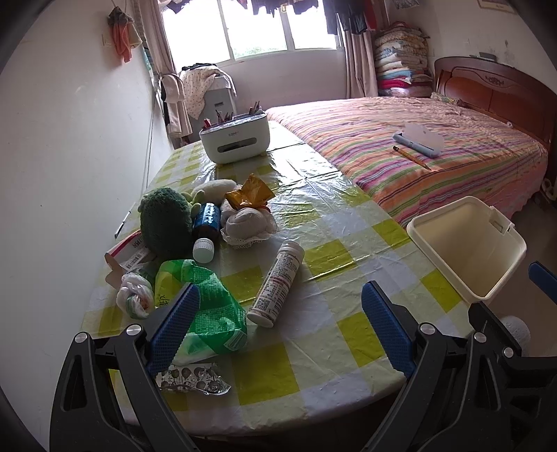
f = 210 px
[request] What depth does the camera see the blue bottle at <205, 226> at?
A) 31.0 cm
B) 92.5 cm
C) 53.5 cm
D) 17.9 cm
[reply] A
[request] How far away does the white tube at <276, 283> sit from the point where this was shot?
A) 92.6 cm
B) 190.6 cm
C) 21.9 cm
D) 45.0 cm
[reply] C
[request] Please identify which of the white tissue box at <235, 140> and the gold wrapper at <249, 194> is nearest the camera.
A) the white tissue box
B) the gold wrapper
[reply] B
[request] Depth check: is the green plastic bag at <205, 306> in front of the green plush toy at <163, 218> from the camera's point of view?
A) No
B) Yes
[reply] B
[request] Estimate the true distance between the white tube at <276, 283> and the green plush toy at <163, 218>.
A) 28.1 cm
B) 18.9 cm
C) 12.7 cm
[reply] B
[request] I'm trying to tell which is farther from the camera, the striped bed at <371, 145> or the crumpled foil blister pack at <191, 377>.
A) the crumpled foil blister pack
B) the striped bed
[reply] B
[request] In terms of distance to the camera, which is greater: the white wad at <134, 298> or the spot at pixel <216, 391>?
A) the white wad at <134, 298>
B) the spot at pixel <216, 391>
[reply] A
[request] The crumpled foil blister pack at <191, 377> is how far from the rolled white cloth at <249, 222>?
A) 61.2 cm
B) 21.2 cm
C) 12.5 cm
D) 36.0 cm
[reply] B
